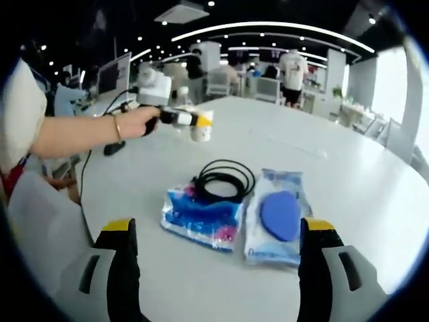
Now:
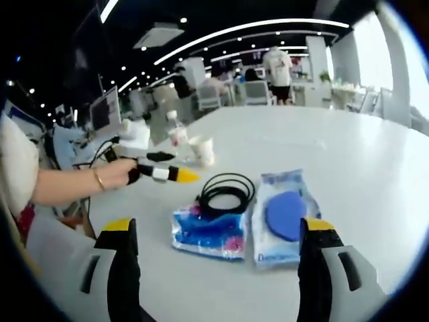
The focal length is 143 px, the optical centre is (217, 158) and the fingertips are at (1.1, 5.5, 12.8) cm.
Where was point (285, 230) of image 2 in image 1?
[277, 228]
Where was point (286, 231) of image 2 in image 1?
[278, 229]
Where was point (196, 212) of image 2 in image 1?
[191, 194]
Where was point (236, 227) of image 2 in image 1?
[231, 216]
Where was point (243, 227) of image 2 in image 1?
[239, 218]
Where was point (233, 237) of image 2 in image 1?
[226, 226]
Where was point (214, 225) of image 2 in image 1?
[208, 211]
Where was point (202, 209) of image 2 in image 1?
[197, 192]
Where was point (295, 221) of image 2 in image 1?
[288, 222]
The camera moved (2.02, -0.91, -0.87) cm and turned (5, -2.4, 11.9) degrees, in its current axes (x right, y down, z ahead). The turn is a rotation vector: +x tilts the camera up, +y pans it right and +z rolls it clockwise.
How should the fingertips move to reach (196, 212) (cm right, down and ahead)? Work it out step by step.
Same point in image 1: (191, 194)
Lens distortion: small
With the camera's turn undone = (191, 194) rotated by (-5, 2.4, -11.9) degrees = (206, 211)
Shift in x = 206 − 196 = 10 px
Pixels from centre = 206 − 217 = -11 px
Depth = (focal length × move right − pixels from centre × move ahead) ÷ shift = (143 × 2.02 − (-11) × (-0.87)) ÷ 10 = (288.86 − 9.57) ÷ 10 = 279.29 ÷ 10 = 27.9 cm
Right of the camera ≈ -4.3 cm
Down from the camera ≈ 11.3 cm
Offset = (right, down, depth) − fingertips = (-4.3, 11.3, 27.9) − (1.1, 5.5, 12.8) = (-5.4, 5.8, 15.1) cm
Would the fingertips close on that exact spot? no
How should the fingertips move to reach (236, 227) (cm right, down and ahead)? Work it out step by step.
Same point in image 1: (231, 216)
Lens distortion: small
With the camera's turn undone = (231, 216) rotated by (-5, 2.4, -11.9) degrees = (251, 226)
Shift in x = 251 − 236 = 15 px
Pixels from centre = 251 − 217 = 34 px
Depth = (focal length × move right − pixels from centre × move ahead) ÷ shift = (143 × 2.02 − 34 × (-0.87)) ÷ 15 = (288.86 − (-29.58)) ÷ 15 = 318.44 ÷ 15 = 21.2 cm
Right of the camera ≈ 3.1 cm
Down from the camera ≈ 11.1 cm
Offset = (right, down, depth) − fingertips = (3.1, 11.1, 21.2) − (1.1, 5.5, 12.8) = (2.0, 5.6, 8.4) cm
Would the fingertips close on that exact spot? no
